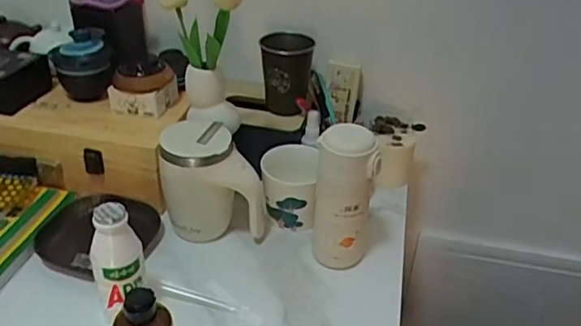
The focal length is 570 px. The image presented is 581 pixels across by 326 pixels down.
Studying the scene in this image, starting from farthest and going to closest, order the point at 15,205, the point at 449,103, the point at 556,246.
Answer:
the point at 556,246, the point at 449,103, the point at 15,205

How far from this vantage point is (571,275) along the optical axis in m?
0.981

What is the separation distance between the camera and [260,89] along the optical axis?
0.875m

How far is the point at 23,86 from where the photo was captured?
30.85 inches

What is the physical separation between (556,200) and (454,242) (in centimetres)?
18.3

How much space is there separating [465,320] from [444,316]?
0.040 metres

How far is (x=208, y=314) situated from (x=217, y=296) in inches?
1.01

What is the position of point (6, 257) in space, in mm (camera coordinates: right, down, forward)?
(-338, 113, 674)

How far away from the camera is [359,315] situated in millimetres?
643

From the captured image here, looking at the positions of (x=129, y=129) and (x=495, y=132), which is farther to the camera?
(x=495, y=132)

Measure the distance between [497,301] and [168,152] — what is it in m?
0.711

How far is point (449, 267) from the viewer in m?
1.022

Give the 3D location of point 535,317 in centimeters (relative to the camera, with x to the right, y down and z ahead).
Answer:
(45.6, 28.7, 105.1)

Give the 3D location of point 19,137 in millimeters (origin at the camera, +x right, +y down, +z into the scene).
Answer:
(-358, -34, 745)

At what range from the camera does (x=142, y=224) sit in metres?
0.743

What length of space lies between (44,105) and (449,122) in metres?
0.609

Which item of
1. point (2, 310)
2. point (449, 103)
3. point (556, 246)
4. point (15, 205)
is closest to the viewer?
point (2, 310)

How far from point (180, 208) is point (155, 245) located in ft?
0.280

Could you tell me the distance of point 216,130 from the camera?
2.231 ft

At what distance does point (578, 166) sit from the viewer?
32.04 inches

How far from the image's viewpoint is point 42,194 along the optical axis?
0.775 m

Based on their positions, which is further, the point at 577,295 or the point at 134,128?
the point at 577,295

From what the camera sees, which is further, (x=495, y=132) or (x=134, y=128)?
(x=495, y=132)
